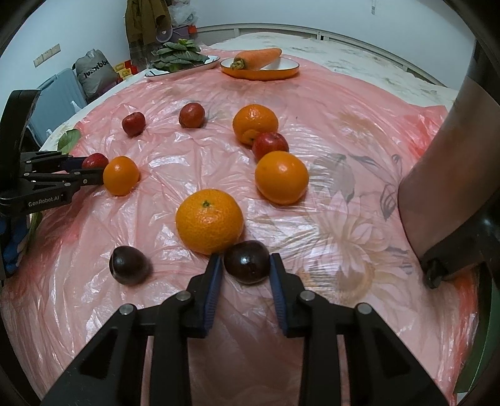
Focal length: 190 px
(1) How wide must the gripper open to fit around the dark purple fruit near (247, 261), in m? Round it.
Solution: 0.03 meters.
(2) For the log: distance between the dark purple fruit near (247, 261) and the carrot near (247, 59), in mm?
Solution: 357 millimeters.
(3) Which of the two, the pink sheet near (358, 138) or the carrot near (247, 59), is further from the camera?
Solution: The carrot.
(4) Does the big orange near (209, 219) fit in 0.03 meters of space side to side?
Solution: No.
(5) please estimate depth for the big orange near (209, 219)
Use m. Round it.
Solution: 0.11 meters.
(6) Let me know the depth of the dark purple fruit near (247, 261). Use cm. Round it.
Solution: 10 centimeters.
